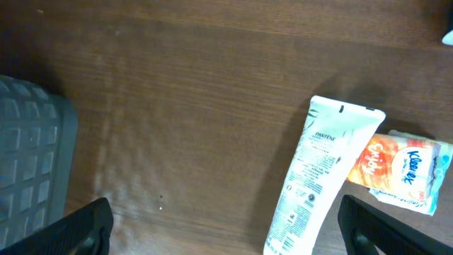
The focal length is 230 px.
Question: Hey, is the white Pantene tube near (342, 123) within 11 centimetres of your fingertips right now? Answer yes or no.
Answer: no

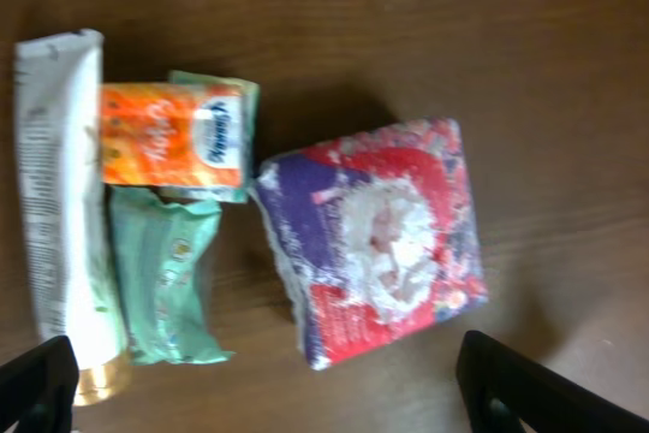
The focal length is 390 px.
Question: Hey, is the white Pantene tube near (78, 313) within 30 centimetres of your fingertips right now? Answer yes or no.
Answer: yes

